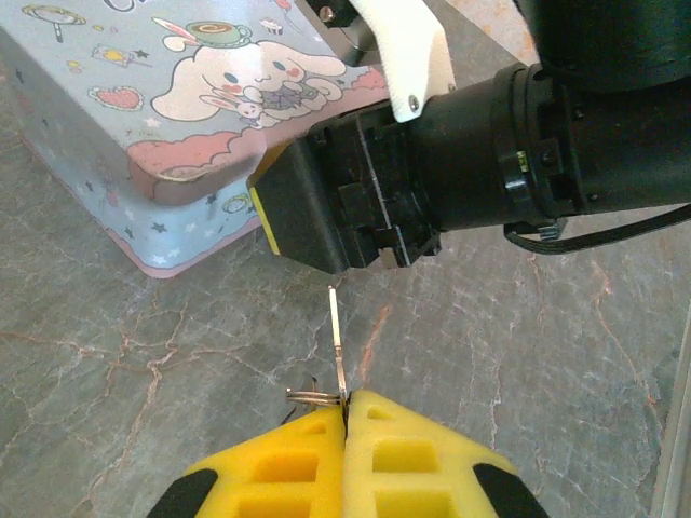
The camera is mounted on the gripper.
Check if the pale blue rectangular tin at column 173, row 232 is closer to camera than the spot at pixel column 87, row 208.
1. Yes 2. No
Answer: 1
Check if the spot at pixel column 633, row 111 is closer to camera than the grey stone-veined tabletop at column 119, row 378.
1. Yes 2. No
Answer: 1
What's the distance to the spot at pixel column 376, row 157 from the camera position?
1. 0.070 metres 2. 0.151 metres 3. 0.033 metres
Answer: 2
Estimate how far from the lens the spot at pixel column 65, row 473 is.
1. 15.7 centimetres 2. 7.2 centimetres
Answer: 1
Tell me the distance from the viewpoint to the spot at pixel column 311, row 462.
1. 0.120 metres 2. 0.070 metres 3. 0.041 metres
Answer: 2
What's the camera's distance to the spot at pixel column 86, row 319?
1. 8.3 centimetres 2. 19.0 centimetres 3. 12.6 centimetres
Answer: 2
